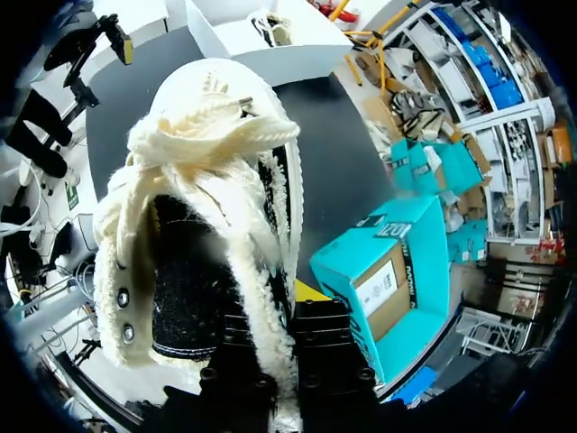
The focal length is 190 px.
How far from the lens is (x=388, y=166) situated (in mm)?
1318

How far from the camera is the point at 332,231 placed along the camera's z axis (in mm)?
411

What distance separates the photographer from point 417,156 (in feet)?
3.34

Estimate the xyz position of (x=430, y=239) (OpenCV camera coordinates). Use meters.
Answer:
(0.354, 0.063, 0.380)

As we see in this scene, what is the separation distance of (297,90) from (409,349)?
77.2 centimetres

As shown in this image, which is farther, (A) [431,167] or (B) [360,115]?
(A) [431,167]

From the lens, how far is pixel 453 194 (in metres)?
1.15

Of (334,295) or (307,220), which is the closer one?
(334,295)

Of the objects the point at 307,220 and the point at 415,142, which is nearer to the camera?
the point at 307,220

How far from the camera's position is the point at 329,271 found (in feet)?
1.02

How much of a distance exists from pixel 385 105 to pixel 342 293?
1770mm

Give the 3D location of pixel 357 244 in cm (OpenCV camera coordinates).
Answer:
(12.5, 5.6, 33.2)

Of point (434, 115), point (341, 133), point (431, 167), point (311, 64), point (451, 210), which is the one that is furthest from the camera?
point (451, 210)

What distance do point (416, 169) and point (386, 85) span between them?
1153 millimetres

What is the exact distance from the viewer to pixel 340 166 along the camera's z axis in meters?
0.42

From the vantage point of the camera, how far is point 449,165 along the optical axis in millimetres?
1019

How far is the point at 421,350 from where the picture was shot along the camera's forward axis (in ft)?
1.09

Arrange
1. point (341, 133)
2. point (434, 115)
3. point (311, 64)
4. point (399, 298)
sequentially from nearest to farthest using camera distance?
point (311, 64), point (341, 133), point (399, 298), point (434, 115)

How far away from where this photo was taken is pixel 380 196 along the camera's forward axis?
17.94 inches

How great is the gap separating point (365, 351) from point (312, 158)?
1.460ft

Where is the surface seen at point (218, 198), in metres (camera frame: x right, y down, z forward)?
(-0.025, -0.006, 0.063)

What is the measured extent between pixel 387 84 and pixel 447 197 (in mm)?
1295

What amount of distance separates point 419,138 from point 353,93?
0.71 m
